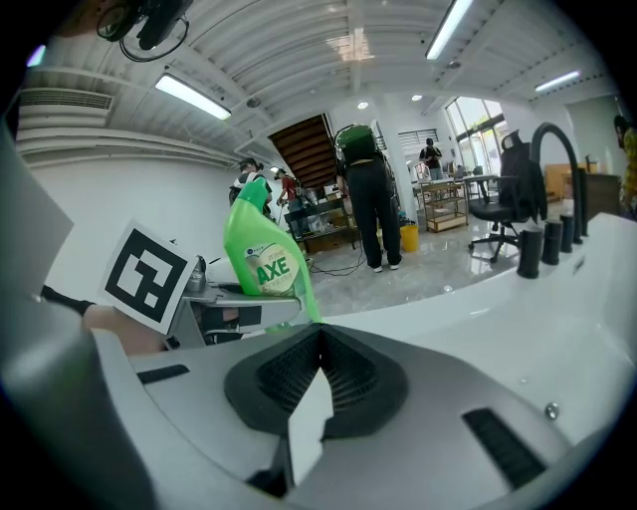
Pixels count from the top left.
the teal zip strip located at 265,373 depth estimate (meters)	teal zip strip not visible
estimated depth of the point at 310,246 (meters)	2.87
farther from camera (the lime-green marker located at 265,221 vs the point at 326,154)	not in this picture
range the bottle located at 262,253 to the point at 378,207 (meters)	1.27
